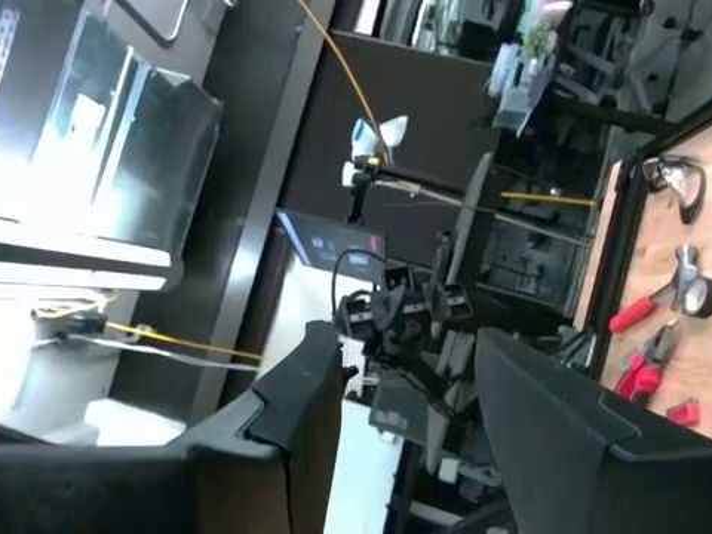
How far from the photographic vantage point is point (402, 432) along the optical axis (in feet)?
7.99

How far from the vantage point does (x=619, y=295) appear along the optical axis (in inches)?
27.43

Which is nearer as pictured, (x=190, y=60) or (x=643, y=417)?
(x=643, y=417)

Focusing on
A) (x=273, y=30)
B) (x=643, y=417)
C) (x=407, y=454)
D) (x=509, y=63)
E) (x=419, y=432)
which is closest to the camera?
(x=643, y=417)

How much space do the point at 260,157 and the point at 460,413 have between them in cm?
261.2

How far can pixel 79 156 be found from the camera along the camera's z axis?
218.7 centimetres

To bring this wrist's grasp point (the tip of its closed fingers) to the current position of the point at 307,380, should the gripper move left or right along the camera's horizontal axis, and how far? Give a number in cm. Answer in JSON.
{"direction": "left", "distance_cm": 2.1}

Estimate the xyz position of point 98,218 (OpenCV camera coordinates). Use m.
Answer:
(-1.251, -0.234, 2.382)

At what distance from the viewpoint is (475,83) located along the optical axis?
2.61 m

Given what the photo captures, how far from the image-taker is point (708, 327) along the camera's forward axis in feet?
1.54

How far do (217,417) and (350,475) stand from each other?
289.5 cm

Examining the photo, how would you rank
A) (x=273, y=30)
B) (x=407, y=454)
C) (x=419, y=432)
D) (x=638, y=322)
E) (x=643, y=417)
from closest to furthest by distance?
(x=643, y=417)
(x=638, y=322)
(x=419, y=432)
(x=407, y=454)
(x=273, y=30)

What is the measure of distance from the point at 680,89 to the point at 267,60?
2.41 m

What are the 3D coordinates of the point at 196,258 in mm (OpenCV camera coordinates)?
(-1073, -54, 3294)

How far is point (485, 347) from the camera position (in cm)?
9.8

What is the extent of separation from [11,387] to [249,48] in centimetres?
241.3

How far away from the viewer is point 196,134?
9.693ft

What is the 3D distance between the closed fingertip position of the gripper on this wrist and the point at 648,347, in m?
0.55

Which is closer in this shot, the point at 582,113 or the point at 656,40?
the point at 582,113

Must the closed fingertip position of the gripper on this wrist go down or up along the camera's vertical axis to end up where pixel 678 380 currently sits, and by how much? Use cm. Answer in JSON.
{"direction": "down", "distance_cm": 10.0}

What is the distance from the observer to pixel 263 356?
326.7 centimetres

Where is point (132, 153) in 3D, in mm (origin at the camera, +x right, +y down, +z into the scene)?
(-1138, -578, 2496)

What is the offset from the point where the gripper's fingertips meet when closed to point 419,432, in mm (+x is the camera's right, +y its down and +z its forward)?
(303, 813, 2313)

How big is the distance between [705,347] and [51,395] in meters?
3.26

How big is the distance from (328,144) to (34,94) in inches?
63.91

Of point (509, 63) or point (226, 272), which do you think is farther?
point (226, 272)

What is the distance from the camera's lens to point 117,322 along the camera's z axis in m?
3.22
